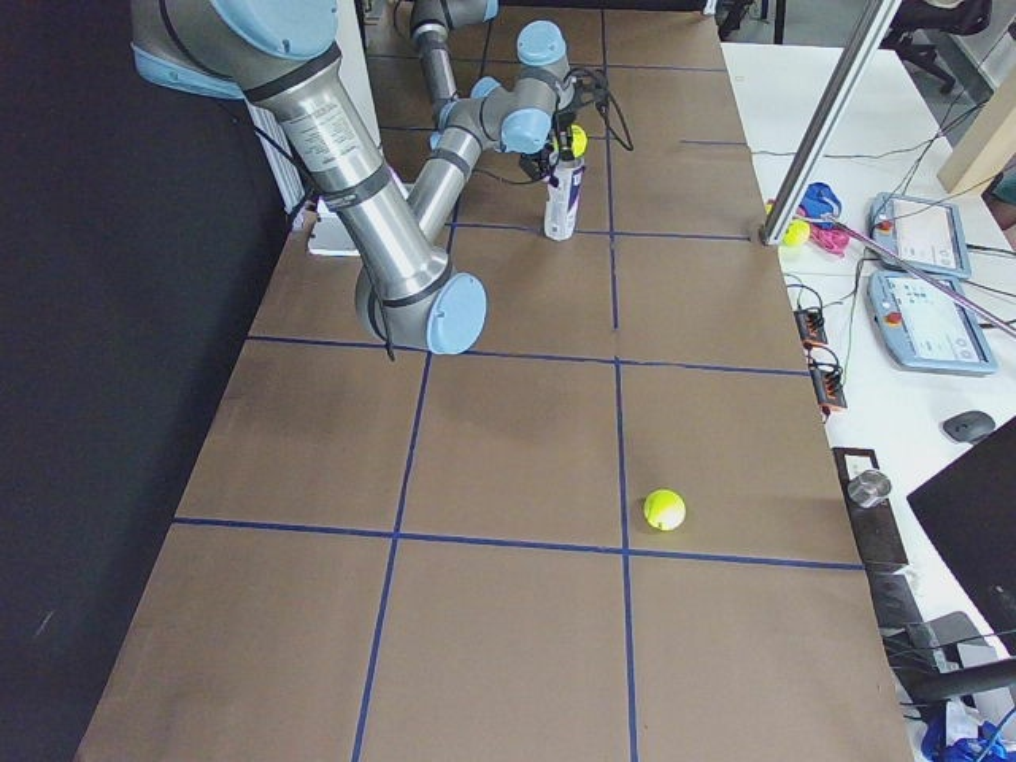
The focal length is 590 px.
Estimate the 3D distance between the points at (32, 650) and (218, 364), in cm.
63.8
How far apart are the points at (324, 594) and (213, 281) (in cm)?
73.2
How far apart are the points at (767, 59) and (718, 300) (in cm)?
136.8
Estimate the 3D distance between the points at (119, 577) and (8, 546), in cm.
28.9
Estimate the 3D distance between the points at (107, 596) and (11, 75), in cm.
82.4
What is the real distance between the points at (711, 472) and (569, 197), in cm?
68.2
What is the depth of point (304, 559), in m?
0.998
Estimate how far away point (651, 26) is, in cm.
206.8
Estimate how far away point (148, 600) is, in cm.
95.8
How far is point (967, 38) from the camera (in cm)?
340.4
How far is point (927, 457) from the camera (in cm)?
121.9
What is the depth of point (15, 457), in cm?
78.7
